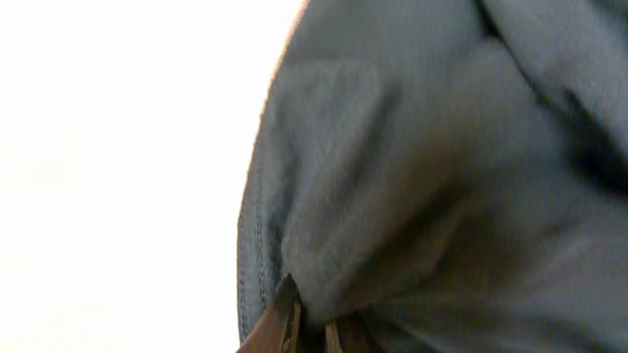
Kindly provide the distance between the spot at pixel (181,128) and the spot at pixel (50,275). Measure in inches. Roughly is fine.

~6 inches

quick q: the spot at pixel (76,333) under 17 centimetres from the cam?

No.

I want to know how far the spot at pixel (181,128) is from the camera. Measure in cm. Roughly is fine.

I'd say 22 centimetres.

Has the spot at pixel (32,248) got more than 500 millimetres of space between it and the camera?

No.

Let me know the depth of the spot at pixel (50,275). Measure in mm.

238 millimetres or so.

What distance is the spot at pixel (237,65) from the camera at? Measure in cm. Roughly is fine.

21 centimetres from the camera.

